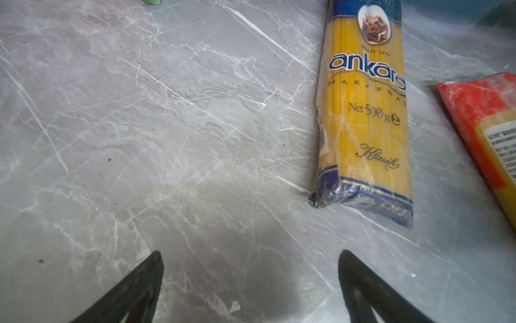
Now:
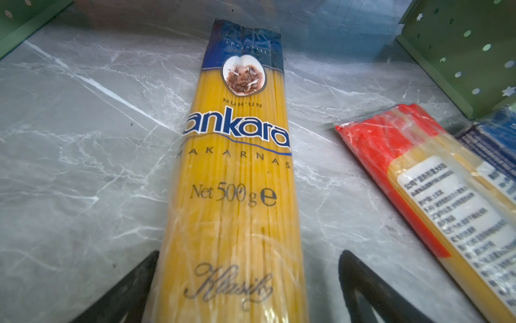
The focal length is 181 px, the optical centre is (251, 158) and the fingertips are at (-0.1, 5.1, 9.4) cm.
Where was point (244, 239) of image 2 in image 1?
[383, 138]
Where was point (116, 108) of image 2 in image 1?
[261, 41]
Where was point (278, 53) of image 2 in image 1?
[399, 5]
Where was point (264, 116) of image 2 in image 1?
[391, 64]
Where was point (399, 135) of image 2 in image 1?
[498, 98]
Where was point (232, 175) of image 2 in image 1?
[373, 101]
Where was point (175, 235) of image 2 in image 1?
[343, 128]
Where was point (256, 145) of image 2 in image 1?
[387, 84]
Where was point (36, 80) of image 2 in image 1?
[200, 8]
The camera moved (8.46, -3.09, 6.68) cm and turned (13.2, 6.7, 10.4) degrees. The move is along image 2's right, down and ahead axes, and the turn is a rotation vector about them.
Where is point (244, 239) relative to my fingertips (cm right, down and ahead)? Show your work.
In image 1: (383, 138)
Lens distortion: small
With the camera's turn undone = (383, 138) rotated by (-13.2, -6.7, -10.4) degrees = (350, 160)
Shift in x = 350 − 244 = 106 px
Pixels from centre = 350 − 251 = 99 px
Depth = (focal length × move right − pixels from centre × move ahead) ÷ shift = (181 × 8.46 − 99 × 6.68) ÷ 106 = (1531.26 − 661.32) ÷ 106 = 869.94 ÷ 106 = 8.2 cm
Right of the camera ≈ -0.3 cm
Down from the camera ≈ 3.4 cm
Offset = (right, down, depth) − fingertips = (-0.3, 3.4, 8.2) − (-0.1, 5.1, 9.4) = (-0.2, -1.7, -1.2) cm
Between the fingers? no
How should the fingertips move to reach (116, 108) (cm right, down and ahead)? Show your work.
In image 1: (261, 41)
Lens distortion: small
With the camera's turn undone = (261, 41) rotated by (-13.2, -6.7, -10.4) degrees = (224, 94)
Shift in x = 224 − 116 = 108 px
Pixels from centre = 224 − 251 = -27 px
Depth = (focal length × move right − pixels from centre × move ahead) ÷ shift = (181 × 8.46 − (-27) × 6.68) ÷ 108 = (1531.26 − (-180.36)) ÷ 108 = 1711.62 ÷ 108 = 15.8 cm
Right of the camera ≈ -11.8 cm
Down from the camera ≈ -4.0 cm
Offset = (right, down, depth) − fingertips = (-11.8, -4.0, 15.8) − (-0.1, 5.1, 9.4) = (-11.7, -9.1, 6.4) cm
Between the fingers? no
